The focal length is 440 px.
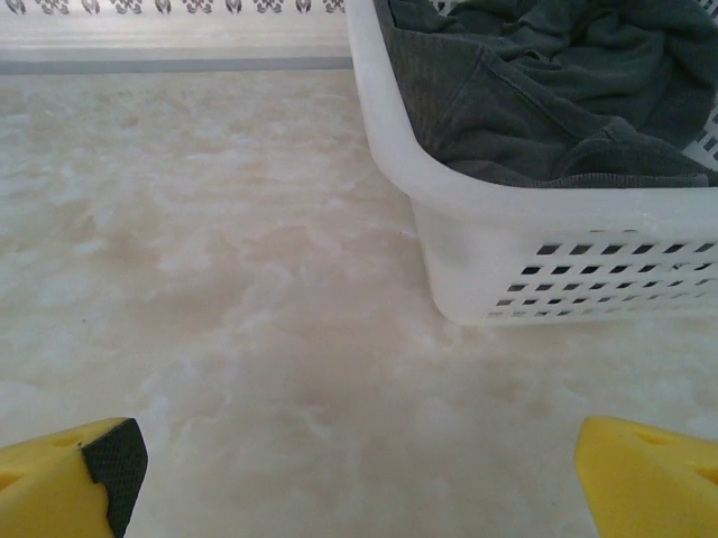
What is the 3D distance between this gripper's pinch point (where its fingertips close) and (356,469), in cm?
8.1

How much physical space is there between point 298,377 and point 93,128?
10.17 inches

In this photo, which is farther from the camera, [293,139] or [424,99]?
[293,139]

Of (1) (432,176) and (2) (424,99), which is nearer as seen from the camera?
(1) (432,176)

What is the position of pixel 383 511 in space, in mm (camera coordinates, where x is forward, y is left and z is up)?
(156, -8, -84)

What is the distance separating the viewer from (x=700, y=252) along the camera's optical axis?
0.148 meters

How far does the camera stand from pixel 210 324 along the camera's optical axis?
0.677 ft

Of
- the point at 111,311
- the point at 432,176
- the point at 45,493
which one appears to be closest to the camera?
the point at 45,493

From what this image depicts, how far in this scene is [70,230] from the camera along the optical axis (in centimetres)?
24.6

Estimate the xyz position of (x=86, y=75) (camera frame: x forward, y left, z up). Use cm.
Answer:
(37.3, 23.2, 16.9)

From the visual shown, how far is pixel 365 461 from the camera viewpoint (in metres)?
0.167

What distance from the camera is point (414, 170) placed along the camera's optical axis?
0.370ft

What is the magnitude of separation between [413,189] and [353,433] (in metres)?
0.105

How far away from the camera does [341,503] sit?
15.7 centimetres

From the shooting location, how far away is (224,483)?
160mm

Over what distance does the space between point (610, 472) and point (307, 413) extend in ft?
0.393

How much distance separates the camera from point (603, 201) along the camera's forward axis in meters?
0.106

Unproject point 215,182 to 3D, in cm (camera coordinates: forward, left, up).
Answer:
(27.9, 9.1, 5.8)

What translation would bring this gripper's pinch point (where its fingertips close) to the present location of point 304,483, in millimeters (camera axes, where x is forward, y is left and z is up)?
(68, 21, -42)

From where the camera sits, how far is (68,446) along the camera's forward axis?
0.076m

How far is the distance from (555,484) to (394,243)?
137 mm

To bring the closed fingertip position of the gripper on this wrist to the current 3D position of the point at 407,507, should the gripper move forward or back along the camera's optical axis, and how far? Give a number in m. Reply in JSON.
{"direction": "forward", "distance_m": 0.063}

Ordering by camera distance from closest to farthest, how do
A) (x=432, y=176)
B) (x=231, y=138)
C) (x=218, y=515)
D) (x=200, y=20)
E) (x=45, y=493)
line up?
(x=45, y=493)
(x=432, y=176)
(x=218, y=515)
(x=231, y=138)
(x=200, y=20)

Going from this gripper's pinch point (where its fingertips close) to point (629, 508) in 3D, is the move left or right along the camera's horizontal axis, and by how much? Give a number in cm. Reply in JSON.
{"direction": "right", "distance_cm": 4.7}

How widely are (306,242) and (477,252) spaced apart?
0.121 metres

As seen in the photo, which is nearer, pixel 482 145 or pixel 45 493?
pixel 45 493
